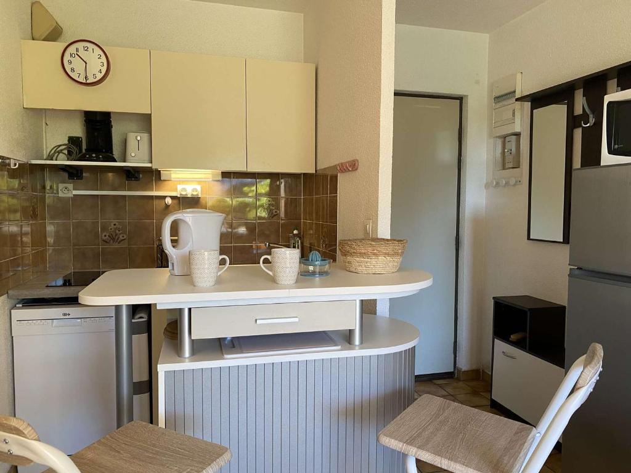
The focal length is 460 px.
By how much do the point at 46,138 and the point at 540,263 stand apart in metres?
3.22

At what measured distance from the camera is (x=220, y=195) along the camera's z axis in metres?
3.26

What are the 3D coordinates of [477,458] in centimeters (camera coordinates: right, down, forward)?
(41, 56, 116)

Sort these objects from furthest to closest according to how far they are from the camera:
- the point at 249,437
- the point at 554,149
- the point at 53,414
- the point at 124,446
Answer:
1. the point at 554,149
2. the point at 53,414
3. the point at 249,437
4. the point at 124,446

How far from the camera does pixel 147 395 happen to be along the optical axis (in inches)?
96.0

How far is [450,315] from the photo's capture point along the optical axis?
3.52 metres

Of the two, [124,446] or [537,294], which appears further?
[537,294]

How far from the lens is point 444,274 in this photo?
3482 mm

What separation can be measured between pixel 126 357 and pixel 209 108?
68.7 inches

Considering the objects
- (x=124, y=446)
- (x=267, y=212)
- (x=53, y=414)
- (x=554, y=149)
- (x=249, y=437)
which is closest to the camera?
(x=124, y=446)

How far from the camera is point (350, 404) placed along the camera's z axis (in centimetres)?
163

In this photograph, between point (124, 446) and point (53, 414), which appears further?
point (53, 414)

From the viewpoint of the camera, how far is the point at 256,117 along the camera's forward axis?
9.61 feet

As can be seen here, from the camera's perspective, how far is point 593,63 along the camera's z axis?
99.1 inches

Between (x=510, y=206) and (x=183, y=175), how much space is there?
88.5 inches

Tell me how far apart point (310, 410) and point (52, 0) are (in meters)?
2.89

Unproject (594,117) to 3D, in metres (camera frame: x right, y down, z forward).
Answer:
(1.50, -0.64, 2.49)

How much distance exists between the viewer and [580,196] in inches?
76.8

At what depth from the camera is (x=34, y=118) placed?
274 cm

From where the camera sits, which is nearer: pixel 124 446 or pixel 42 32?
pixel 124 446

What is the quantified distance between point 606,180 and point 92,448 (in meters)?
1.98

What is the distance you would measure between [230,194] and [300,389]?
1.96 metres

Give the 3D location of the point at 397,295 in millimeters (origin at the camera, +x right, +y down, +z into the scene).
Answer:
(293, 212, 1645)
